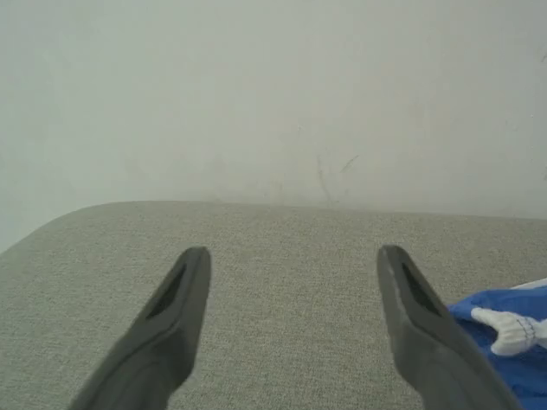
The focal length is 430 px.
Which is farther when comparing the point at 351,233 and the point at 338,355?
the point at 351,233

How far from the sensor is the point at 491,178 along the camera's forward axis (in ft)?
1.60

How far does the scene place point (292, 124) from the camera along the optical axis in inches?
20.24

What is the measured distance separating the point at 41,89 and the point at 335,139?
1.282 feet

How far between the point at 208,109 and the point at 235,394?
37.3 centimetres

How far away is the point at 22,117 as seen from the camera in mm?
610

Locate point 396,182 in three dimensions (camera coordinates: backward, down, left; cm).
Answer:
(-52.5, -2.8, -15.5)

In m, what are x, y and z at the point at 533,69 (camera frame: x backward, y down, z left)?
(-0.403, -0.137, -0.262)

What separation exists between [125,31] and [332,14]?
24.1cm

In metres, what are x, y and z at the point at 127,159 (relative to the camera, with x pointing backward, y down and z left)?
(-0.612, -0.064, 0.203)

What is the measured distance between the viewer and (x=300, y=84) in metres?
0.48

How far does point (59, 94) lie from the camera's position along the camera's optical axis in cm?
57.2

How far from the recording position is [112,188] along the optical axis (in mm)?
651

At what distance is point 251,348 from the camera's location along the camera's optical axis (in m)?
0.27

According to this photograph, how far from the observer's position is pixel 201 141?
1.847ft

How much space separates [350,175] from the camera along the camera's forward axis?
53.8 cm

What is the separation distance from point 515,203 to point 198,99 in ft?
1.34

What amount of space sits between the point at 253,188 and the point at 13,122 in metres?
0.35

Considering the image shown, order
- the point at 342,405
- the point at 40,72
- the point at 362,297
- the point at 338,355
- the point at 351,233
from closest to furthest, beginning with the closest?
the point at 342,405 < the point at 338,355 < the point at 362,297 < the point at 351,233 < the point at 40,72

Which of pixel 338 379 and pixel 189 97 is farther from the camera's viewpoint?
pixel 189 97

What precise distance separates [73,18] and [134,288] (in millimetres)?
350

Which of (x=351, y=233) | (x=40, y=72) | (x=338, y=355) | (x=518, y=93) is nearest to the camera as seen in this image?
(x=338, y=355)

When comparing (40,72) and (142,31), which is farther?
(40,72)
